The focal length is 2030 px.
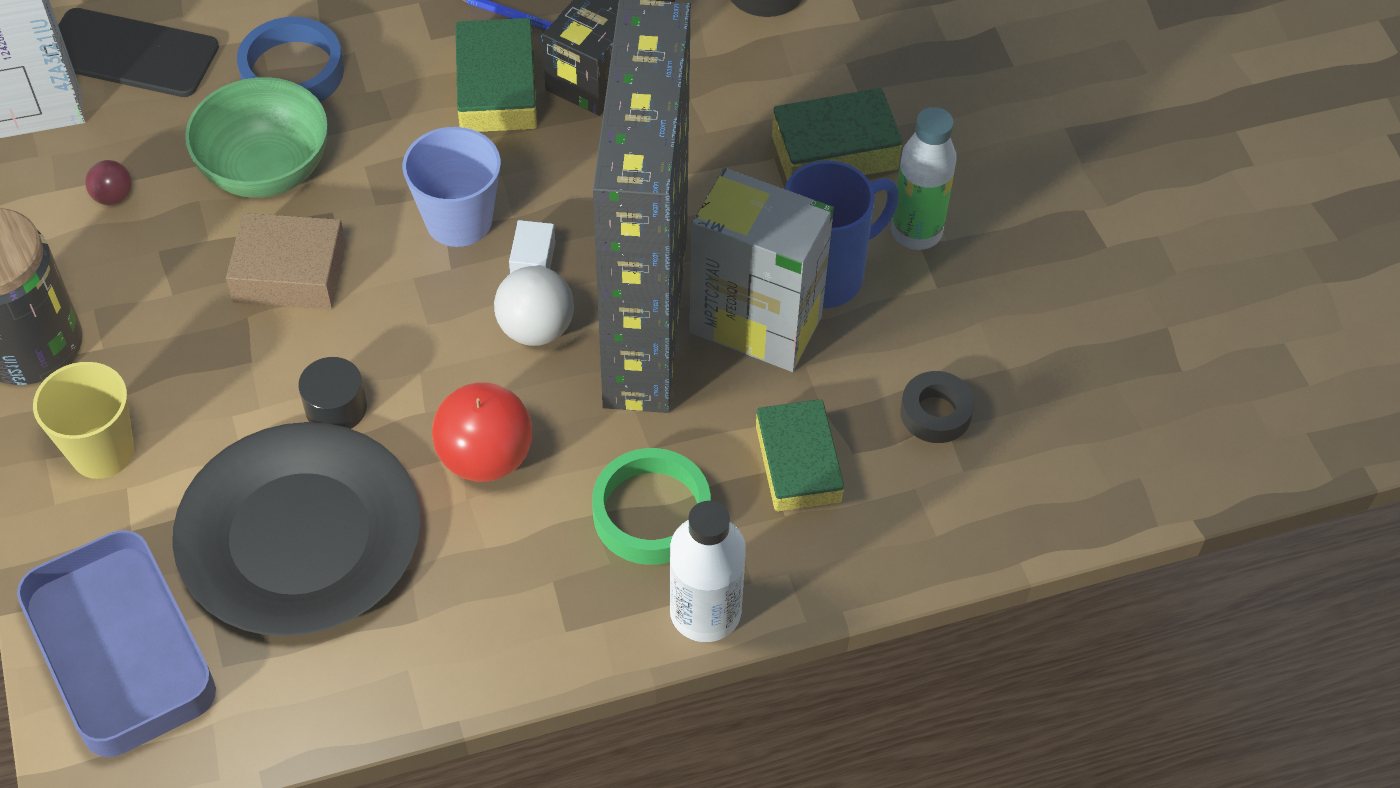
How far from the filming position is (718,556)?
4.852 ft

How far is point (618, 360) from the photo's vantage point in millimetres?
1627

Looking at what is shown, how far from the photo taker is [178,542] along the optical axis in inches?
62.76

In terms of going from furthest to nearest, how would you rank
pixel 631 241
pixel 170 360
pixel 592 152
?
pixel 592 152 > pixel 170 360 > pixel 631 241

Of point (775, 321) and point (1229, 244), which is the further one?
point (1229, 244)

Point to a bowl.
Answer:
(257, 136)

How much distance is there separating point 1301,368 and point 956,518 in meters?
0.338

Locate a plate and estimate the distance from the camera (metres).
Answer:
(296,529), 1.615 metres

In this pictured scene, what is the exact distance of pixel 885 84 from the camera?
189.2cm

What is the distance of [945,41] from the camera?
6.308 ft

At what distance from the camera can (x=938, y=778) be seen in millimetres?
2289

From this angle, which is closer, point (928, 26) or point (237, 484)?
point (237, 484)

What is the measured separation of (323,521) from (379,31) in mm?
535

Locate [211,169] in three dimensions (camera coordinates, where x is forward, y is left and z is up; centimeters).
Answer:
(179.9, 43.2, 19.9)

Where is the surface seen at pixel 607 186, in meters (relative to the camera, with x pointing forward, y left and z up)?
(1.451, 0.066, 0.148)

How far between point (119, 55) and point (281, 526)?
539mm

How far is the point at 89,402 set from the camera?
5.388 feet

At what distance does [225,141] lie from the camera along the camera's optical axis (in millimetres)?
1825

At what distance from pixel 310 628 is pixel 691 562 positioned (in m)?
0.305
